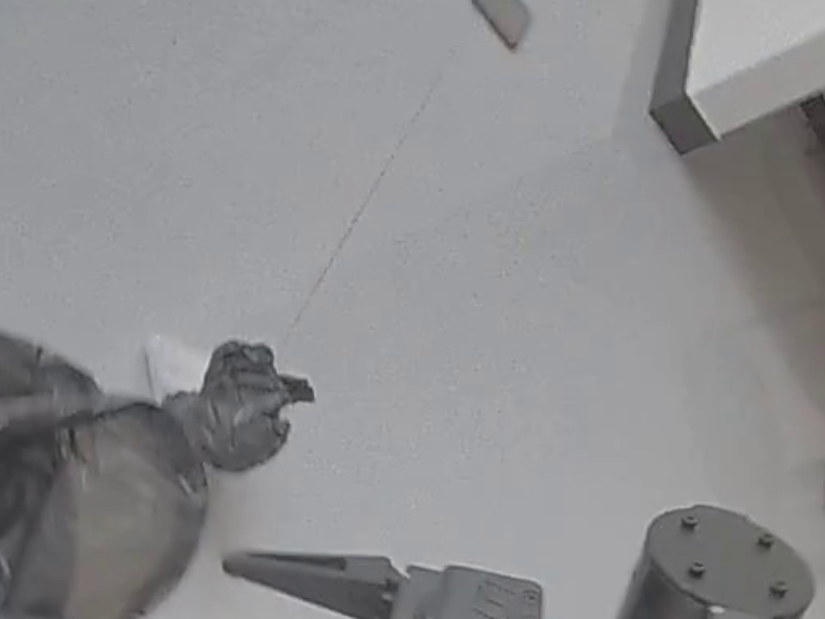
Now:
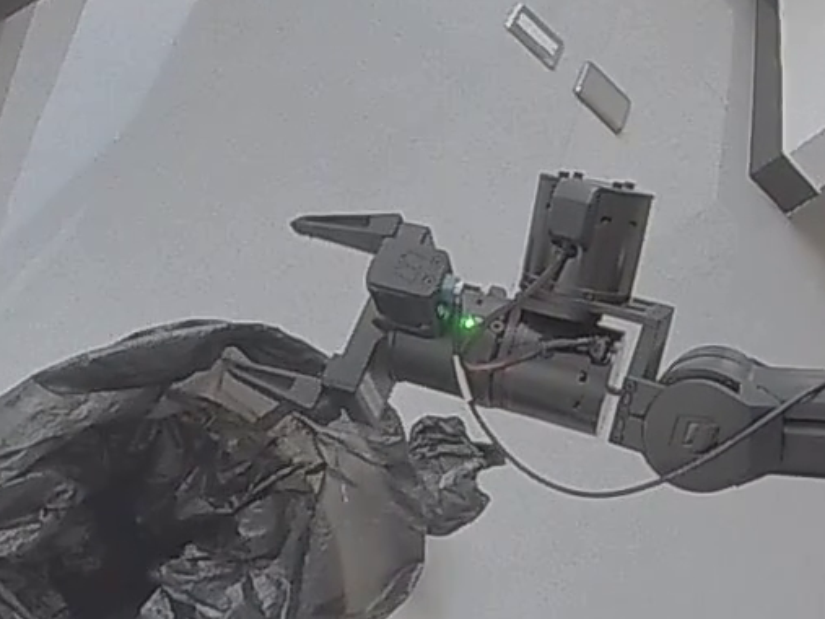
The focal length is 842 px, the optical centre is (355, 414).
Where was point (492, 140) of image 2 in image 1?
[372, 42]
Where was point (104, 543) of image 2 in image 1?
out of view
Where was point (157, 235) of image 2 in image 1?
out of view
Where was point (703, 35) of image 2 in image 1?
out of view
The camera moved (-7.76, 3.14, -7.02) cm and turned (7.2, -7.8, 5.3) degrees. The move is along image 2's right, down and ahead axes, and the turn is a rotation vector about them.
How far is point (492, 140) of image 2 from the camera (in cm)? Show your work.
In image 1: (372, 42)
Lens distortion: too large to triangulate
Estimated depth ≈ 121.7 cm
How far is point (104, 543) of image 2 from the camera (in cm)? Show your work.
In image 1: out of view, so can't triangulate
Estimated depth ≈ 46.7 cm
